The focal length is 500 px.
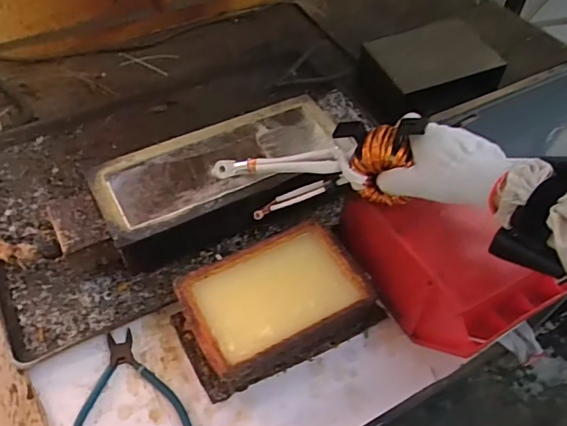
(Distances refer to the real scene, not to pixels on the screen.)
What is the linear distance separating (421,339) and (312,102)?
0.378 metres

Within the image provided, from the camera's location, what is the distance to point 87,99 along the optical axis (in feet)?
2.893

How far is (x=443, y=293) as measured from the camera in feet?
1.723

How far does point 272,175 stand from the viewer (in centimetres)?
64.3

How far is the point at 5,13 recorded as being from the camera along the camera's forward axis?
0.891 metres

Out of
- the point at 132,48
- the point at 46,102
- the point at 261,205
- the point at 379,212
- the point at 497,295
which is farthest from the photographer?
the point at 132,48

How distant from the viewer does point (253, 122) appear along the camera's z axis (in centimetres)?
72.7

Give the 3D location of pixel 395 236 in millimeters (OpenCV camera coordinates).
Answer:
(129, 27, 572)

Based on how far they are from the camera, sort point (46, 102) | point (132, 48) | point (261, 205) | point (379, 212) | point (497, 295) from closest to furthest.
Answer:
point (497, 295)
point (379, 212)
point (261, 205)
point (46, 102)
point (132, 48)

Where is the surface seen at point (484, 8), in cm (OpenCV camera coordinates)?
(47.2, -47.9, 116.5)

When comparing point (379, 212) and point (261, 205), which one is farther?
point (261, 205)

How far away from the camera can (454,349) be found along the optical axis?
0.551 metres

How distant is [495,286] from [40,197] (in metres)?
0.623

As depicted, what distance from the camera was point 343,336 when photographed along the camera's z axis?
599 millimetres

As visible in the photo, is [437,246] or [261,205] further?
[261,205]

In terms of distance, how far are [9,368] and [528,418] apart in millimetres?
1496

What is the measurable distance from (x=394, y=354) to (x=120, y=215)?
374 mm

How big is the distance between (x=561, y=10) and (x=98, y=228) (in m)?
1.357

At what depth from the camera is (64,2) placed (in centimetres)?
92.8

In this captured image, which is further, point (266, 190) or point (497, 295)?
point (266, 190)

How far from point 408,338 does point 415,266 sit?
0.114m

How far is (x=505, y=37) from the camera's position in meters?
1.065

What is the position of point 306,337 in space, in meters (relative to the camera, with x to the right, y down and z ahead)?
(0.025, 0.138, 0.550)
